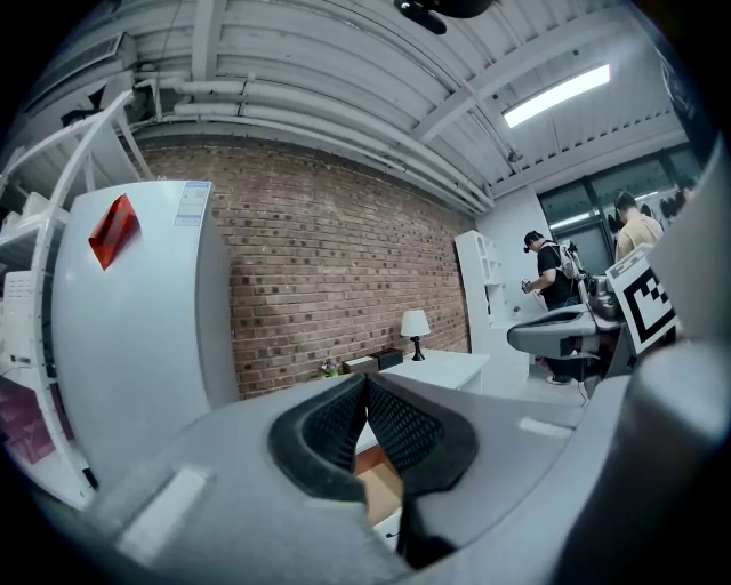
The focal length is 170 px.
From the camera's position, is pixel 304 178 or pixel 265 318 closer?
pixel 265 318

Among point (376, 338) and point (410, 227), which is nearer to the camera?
point (376, 338)

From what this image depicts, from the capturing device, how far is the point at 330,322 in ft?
3.546

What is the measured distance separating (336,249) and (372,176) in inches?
36.80

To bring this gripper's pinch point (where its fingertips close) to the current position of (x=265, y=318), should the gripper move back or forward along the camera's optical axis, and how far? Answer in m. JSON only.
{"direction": "forward", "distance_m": 0.769}

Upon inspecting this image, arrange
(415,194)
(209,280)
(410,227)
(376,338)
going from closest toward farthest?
(209,280)
(376,338)
(410,227)
(415,194)

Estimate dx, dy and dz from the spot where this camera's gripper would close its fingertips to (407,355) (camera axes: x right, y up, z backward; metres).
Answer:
(0.320, -0.455, -1.212)

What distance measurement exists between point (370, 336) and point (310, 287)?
54.4 cm

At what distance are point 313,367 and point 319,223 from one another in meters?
0.948

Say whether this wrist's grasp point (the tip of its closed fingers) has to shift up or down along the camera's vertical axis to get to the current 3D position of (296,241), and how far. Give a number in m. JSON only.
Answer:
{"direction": "up", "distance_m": 0.376}

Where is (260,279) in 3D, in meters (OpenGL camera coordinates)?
(-0.593, 0.073, -0.897)

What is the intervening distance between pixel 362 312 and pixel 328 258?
0.440 m

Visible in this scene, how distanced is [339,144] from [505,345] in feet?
8.242

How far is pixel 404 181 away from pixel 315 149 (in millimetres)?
1050

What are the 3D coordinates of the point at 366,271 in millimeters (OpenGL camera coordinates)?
(1, 157, -1291)

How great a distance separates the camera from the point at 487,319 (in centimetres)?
174.8

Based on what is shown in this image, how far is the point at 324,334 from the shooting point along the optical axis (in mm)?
1048

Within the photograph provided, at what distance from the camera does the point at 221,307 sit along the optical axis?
0.561m

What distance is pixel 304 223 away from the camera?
1084 millimetres

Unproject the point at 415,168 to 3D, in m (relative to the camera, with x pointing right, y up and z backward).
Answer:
(0.537, 1.355, -1.631)

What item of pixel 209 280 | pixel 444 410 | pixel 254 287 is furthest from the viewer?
pixel 254 287

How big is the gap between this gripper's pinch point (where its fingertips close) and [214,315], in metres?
0.612

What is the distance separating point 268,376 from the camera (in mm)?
834

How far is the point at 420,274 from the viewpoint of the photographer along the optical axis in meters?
1.636

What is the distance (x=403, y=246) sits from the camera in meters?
1.565

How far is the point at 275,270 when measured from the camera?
949 mm

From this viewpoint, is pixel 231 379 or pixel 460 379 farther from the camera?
pixel 460 379
